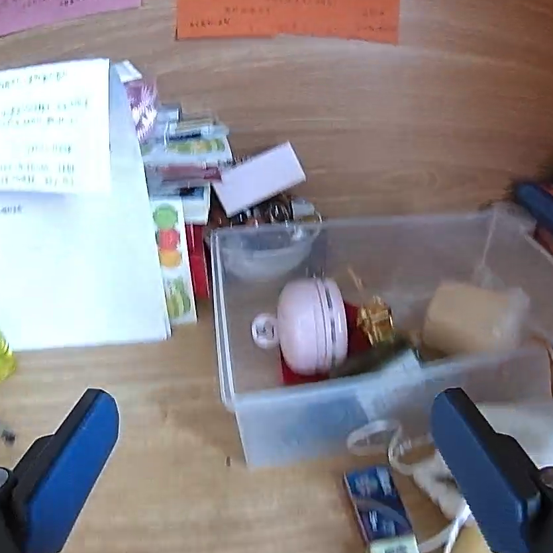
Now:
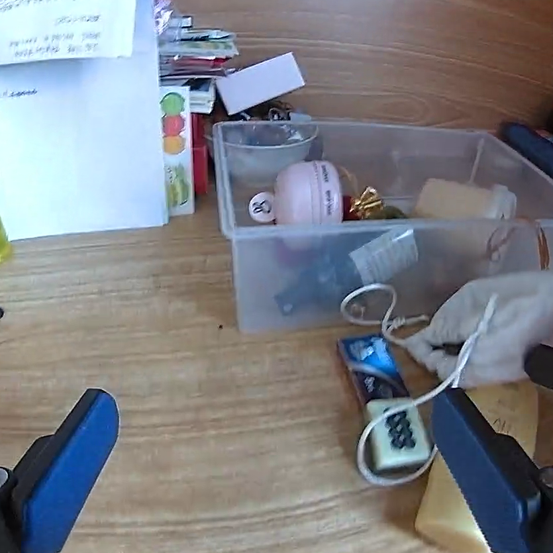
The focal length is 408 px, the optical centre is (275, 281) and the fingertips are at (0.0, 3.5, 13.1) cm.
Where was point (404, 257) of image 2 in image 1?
[411, 392]
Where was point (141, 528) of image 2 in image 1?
out of view
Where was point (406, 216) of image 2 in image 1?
[415, 347]
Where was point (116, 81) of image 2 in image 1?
[102, 201]
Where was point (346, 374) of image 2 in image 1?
[351, 510]
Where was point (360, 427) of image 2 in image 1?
out of view
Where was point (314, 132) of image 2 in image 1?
[317, 228]
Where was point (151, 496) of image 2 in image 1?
out of view
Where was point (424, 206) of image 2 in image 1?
[434, 317]
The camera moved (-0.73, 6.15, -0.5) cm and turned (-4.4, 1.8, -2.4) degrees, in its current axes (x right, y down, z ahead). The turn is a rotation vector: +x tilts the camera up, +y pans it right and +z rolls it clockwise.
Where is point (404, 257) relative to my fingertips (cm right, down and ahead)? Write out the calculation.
Match in image 1: (411, 392)
Lens distortion: too large to triangulate
Depth by eye ≈ 21.2 cm
Right of the camera ≈ 7.0 cm
Down from the camera ≈ -1.3 cm
Offset = (right, down, depth) - fingertips = (7.0, -1.3, 21.2) - (0.0, 3.5, 13.1) = (7.0, -4.8, 8.1) cm
Between the fingers? no
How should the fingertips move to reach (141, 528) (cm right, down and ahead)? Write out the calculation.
Match in image 1: out of view, so can't triangulate
Depth by eye ≈ 14.4 cm
Right of the camera ≈ -5.7 cm
Down from the camera ≈ 10.5 cm
Offset = (right, down, depth) - fingertips = (-5.7, 10.5, 14.4) - (0.0, 3.5, 13.1) = (-5.7, 7.0, 1.3) cm
Between the fingers? no
